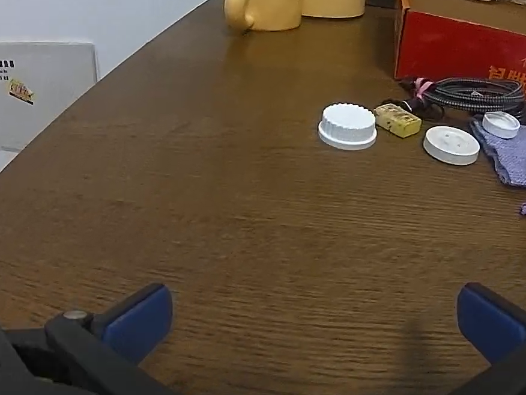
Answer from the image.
1. Width across the white cap located at 346,126, please.
3.9 cm
2. How far is the white cap located at 346,126 from where the picture was taken?
29.8 cm
